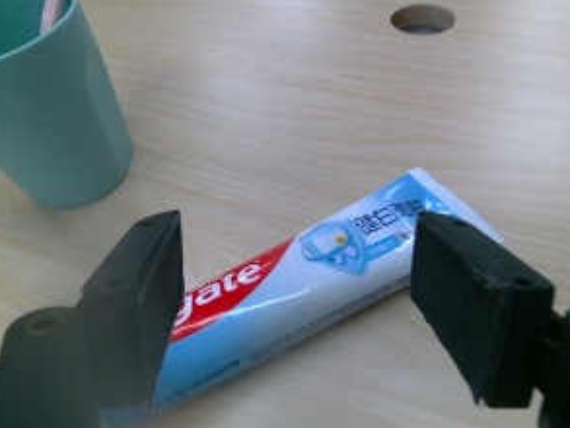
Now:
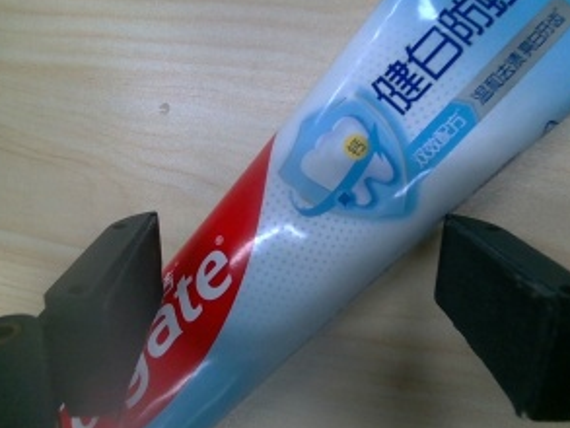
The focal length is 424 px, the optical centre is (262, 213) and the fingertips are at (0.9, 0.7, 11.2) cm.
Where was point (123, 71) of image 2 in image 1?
[221, 198]
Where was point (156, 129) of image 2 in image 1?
[227, 228]
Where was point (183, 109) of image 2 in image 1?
[247, 223]
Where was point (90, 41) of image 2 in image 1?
[209, 183]
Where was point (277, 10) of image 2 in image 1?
[312, 194]
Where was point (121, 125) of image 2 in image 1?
[208, 221]
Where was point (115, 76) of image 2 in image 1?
[215, 200]
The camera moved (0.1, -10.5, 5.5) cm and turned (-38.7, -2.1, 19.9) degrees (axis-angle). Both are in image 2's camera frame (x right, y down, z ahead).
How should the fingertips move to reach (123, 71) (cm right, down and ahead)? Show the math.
Match in image 1: (221, 198)
Lens distortion: small
Without the rotation = (221, 198) rotated by (38.7, 2.1, -19.9) degrees = (163, -123)
Parallax in y = -123 - 71 = -194 px
Pixels from centre = -123 - 213 = -336 px
Depth = (focal length · move down - pixels from centre · move ahead) / parallax = (424 · (-10.5) - (-336) · 5.5) / (-194) = (-4452 - (-1848)) / (-194) = -2604 / (-194) = 13.4 cm
Right of the camera = (x - centre x) · depth / focal length = (123 - 262) · 13.4 / 424 = -4.4 cm
Down from the camera = (y - centre y) · depth / focal length = (71 - 213) · 13.4 / 424 = -4.5 cm
From the fingertips = (right, down, depth) - fingertips = (-4.4, -4.5, 13.4) - (0.9, 0.7, 11.2) = (-5.3, -5.2, 2.2) cm
Is that point where the fingertips would close? no
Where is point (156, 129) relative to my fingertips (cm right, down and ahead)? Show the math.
Match in image 1: (227, 228)
Lens distortion: small
Without the rotation = (227, 228) rotated by (38.7, 2.1, -19.9) degrees = (187, -82)
Parallax in y = -82 - 129 = -211 px
Pixels from centre = -82 - 213 = -295 px
Depth = (focal length · move down - pixels from centre · move ahead) / parallax = (424 · (-10.5) - (-295) · 5.5) / (-211) = (-4452 - (-1622.5)) / (-211) = -2829.5 / (-211) = 13.4 cm
Right of the camera = (x - centre x) · depth / focal length = (156 - 262) · 13.4 / 424 = -3.4 cm
Down from the camera = (y - centre y) · depth / focal length = (129 - 213) · 13.4 / 424 = -2.7 cm
From the fingertips = (right, down, depth) - fingertips = (-3.4, -2.7, 13.4) - (0.9, 0.7, 11.2) = (-4.3, -3.4, 2.2) cm
Is that point where the fingertips would close? no
